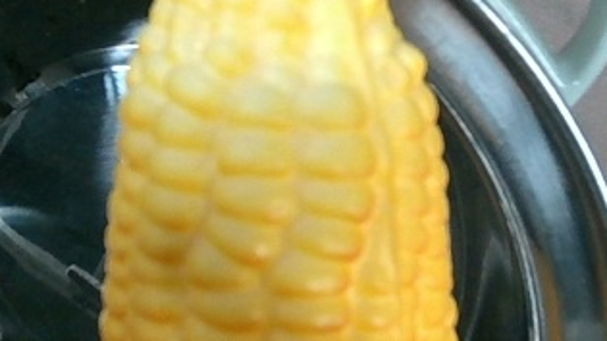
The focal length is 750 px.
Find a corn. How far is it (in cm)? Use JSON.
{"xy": [282, 189], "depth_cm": 9.8}
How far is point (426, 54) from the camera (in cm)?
14.3
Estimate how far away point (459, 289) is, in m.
0.19
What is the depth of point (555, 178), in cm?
14.6
